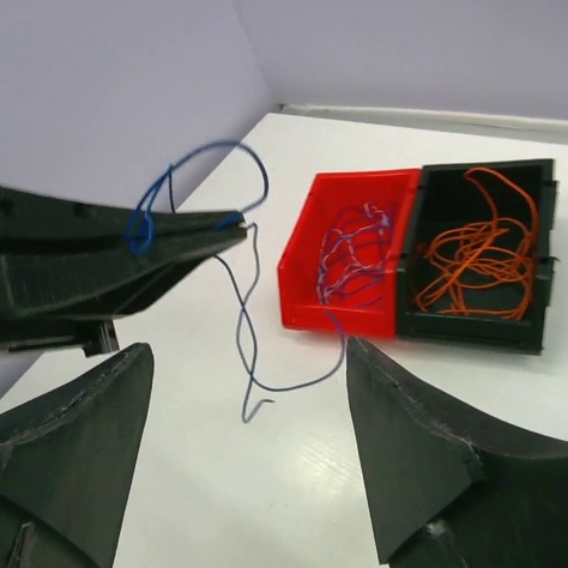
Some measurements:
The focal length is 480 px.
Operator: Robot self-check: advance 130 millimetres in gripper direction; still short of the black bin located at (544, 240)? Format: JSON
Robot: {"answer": true}
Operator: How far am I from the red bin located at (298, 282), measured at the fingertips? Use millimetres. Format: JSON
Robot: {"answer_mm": 359}
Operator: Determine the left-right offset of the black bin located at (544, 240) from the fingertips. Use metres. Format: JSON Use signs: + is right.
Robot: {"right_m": 0.234}
